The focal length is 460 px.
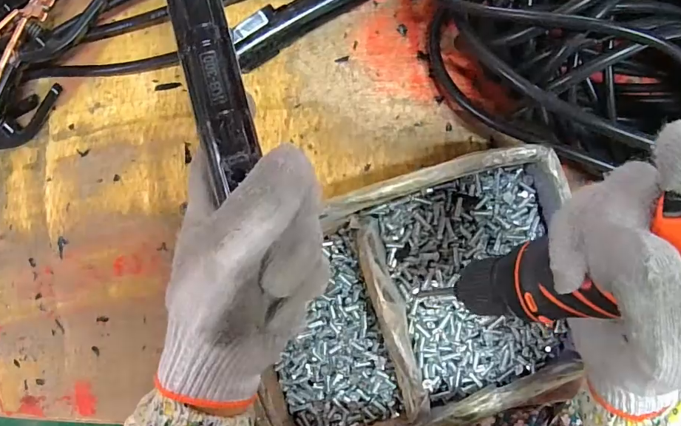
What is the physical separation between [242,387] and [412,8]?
11.82 inches

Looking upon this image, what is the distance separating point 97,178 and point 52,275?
8.7 centimetres

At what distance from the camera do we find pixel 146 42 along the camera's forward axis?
32.1 cm

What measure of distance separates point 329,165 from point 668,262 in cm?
24.7

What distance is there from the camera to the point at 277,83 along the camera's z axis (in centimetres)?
32.8

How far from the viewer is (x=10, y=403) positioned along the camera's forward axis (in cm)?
30.4

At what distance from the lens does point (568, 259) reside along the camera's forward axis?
0.15 metres

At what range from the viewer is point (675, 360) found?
121 mm

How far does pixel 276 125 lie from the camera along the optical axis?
327 mm

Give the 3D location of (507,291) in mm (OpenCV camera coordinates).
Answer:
(80, 35, 206)

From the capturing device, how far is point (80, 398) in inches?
12.38

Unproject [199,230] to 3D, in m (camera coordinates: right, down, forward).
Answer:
(-0.070, 0.007, 0.220)

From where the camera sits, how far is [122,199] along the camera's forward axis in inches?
12.61

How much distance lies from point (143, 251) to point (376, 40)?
0.776 feet

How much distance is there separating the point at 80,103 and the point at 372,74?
22.9 centimetres

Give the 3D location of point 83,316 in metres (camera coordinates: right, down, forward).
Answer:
(-0.205, 0.074, 0.316)

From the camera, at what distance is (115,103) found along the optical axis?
32.0 centimetres
